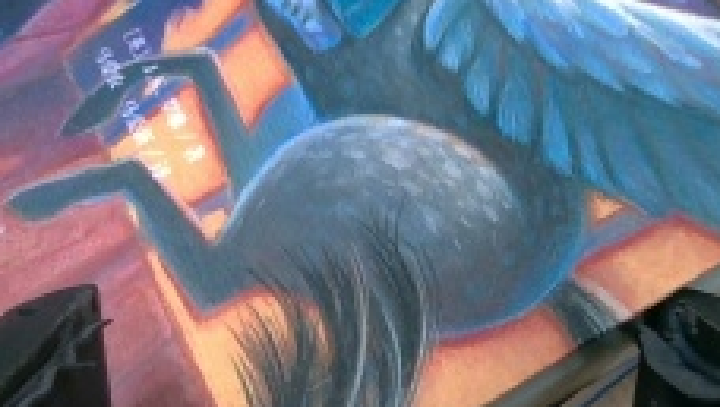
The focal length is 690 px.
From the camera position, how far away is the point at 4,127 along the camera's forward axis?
0.13 meters

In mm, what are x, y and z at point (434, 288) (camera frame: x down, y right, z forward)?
(13, 11, 103)

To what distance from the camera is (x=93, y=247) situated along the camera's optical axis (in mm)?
113

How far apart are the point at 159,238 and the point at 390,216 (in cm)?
3.8

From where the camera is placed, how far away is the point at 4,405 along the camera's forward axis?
0.06 metres

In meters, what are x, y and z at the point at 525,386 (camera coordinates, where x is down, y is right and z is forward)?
(0.025, 0.023, 0.095)

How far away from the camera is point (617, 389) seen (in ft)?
0.46

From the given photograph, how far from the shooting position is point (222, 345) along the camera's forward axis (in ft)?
0.33

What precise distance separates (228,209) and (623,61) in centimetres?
7.1

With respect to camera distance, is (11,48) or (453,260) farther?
(11,48)

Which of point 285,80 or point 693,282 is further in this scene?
point 285,80

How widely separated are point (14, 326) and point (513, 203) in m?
0.07

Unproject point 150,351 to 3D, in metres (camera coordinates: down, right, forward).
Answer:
(0.023, -0.032, 0.101)

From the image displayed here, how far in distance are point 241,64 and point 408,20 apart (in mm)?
33

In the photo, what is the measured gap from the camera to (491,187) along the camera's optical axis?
111 millimetres

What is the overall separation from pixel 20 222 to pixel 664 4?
119 mm

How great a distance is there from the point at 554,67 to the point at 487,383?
0.06m

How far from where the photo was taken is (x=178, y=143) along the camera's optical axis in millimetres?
124

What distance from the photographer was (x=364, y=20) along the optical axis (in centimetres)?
13.6

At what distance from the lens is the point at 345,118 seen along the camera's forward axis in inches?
4.85

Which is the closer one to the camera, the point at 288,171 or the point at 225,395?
the point at 225,395

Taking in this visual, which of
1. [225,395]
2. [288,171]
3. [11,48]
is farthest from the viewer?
[11,48]

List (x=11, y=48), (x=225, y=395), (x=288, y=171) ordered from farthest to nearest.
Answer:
(x=11, y=48)
(x=288, y=171)
(x=225, y=395)
